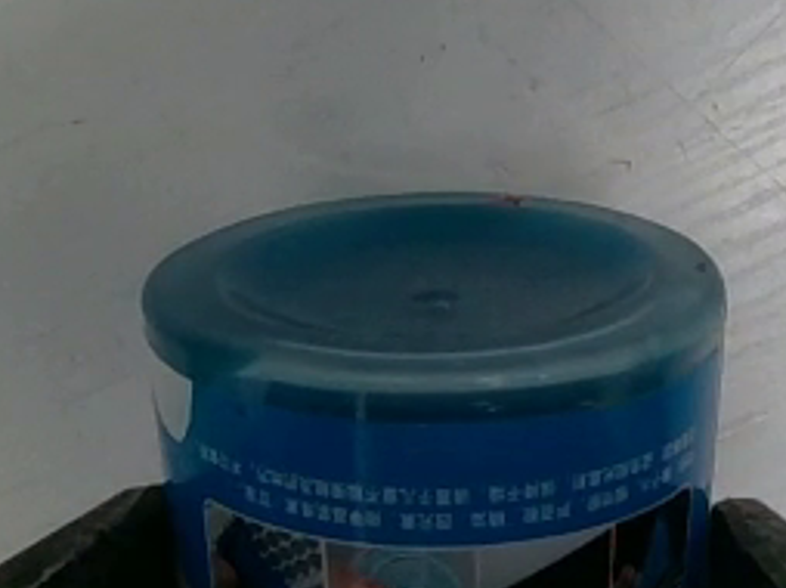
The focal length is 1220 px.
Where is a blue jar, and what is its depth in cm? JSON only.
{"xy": [434, 403], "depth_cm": 10.8}
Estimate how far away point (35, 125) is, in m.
0.161
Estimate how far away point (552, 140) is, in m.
0.163
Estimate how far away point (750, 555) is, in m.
0.123
